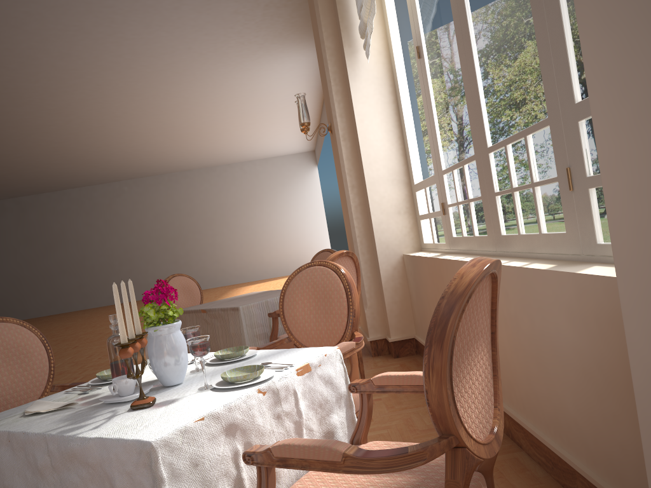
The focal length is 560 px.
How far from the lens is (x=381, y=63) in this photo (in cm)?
439

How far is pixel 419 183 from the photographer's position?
4.13 metres

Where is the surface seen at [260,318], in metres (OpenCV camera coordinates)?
(-0.43, 0.45, 3.73)

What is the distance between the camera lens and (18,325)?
2214 millimetres

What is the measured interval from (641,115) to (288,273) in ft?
60.2

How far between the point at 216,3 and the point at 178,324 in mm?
6097

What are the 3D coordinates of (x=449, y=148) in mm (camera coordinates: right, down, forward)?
(718, -595, 3274)

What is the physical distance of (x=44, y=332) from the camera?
40.7 ft

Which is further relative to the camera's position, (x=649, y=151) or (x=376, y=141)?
(x=376, y=141)

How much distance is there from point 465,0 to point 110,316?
6.90 ft

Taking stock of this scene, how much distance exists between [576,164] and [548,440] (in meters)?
1.00

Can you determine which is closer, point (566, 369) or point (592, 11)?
point (592, 11)

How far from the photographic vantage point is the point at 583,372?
1715 mm

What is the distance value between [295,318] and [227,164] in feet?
55.7

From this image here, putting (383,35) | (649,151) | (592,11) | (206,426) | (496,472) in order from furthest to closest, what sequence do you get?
(383,35)
(496,472)
(206,426)
(592,11)
(649,151)

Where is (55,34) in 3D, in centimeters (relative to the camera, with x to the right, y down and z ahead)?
(-328, -263, 685)

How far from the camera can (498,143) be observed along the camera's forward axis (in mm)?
2486

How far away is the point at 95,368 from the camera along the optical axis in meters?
6.35

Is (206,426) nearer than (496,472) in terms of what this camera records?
Yes

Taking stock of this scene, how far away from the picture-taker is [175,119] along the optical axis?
1185 cm

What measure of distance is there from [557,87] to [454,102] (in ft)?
3.84

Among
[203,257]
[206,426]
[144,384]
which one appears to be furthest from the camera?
[203,257]

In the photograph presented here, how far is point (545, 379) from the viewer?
2022mm
